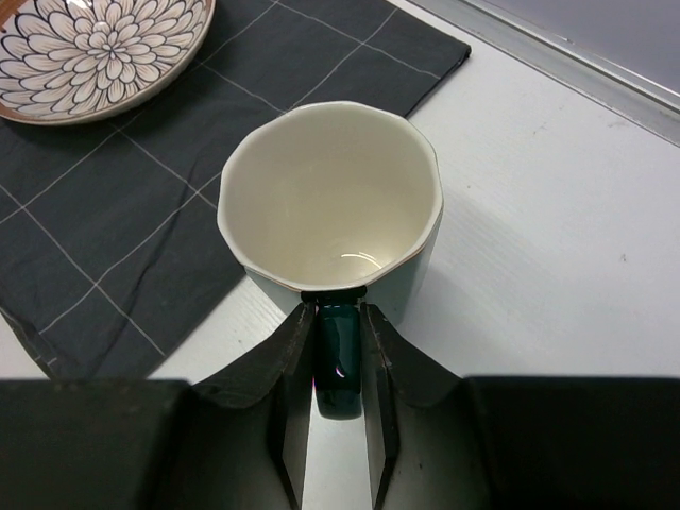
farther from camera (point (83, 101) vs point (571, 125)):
Point (83, 101).
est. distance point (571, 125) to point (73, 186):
354 mm.
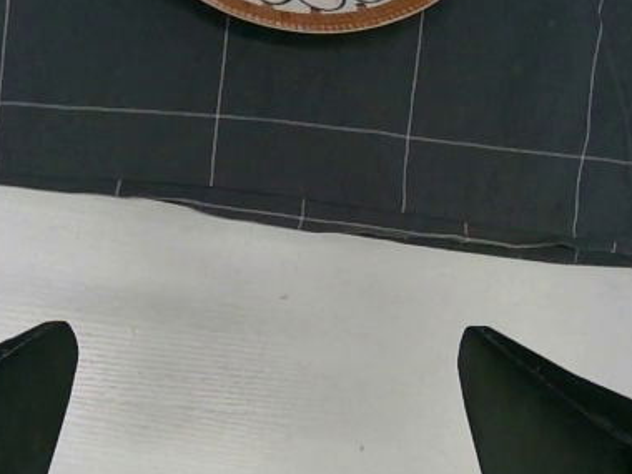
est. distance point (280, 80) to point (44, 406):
211 mm.
